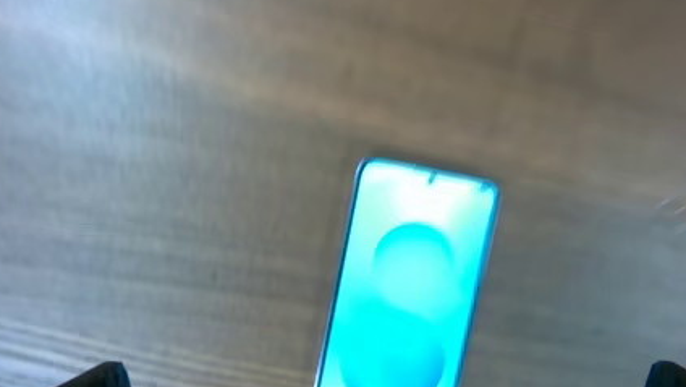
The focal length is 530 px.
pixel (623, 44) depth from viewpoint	27.1 cm
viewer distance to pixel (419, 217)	25.7 cm
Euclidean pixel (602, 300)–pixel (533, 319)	4.2 cm
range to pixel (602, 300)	27.5 cm
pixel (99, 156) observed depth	25.2 cm
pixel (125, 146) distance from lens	25.3 cm
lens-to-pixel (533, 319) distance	27.2 cm
